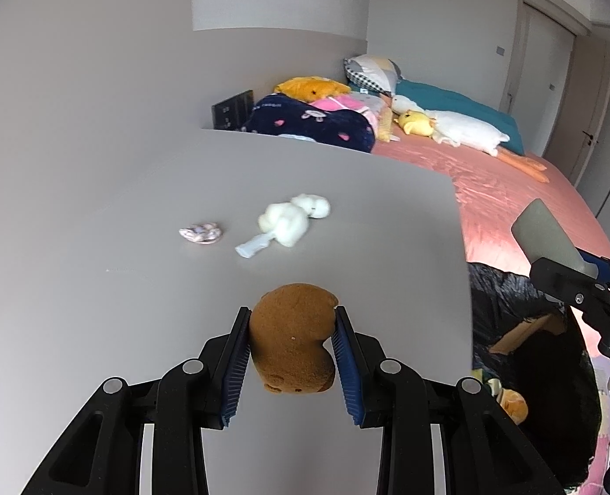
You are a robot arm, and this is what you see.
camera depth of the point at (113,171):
33 centimeters
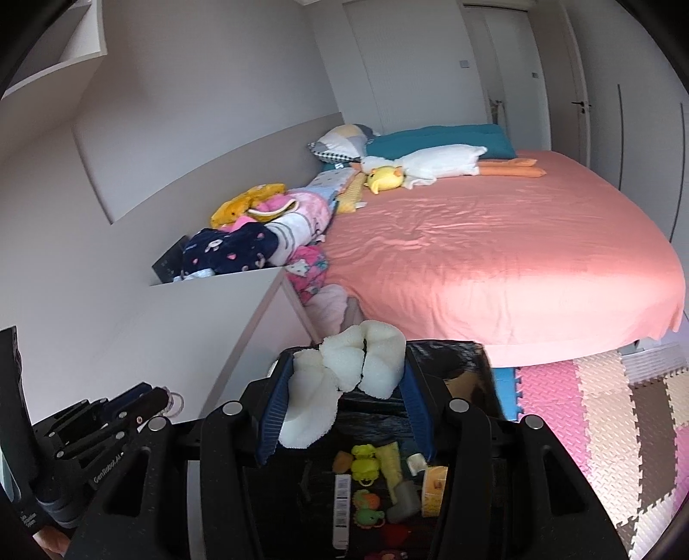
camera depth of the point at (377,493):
36 centimeters
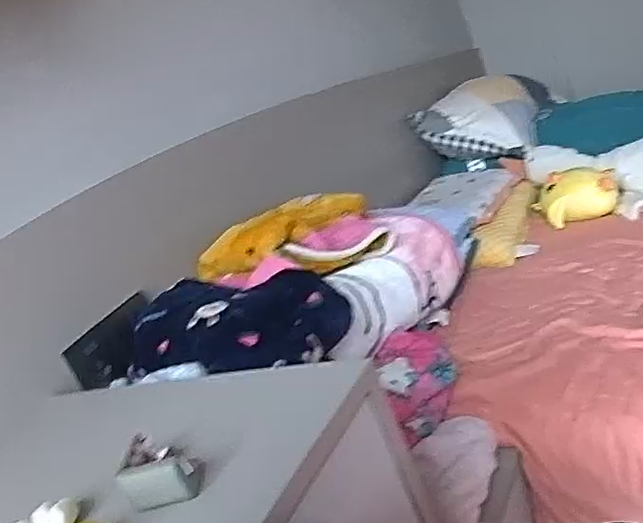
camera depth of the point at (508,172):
164 centimeters
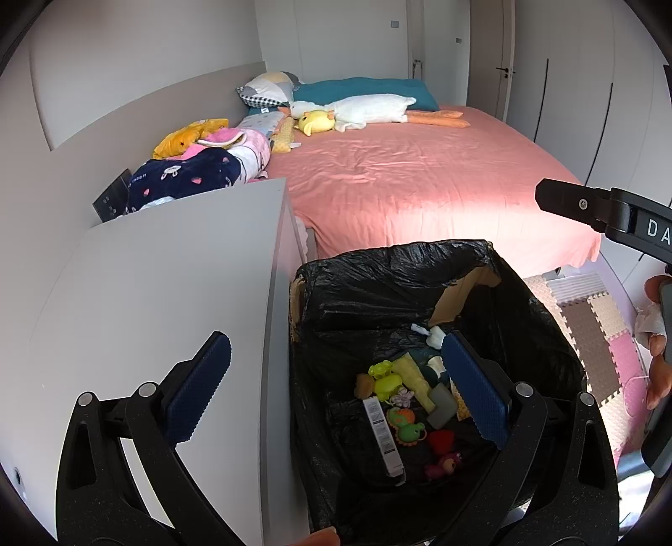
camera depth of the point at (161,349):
19 centimeters
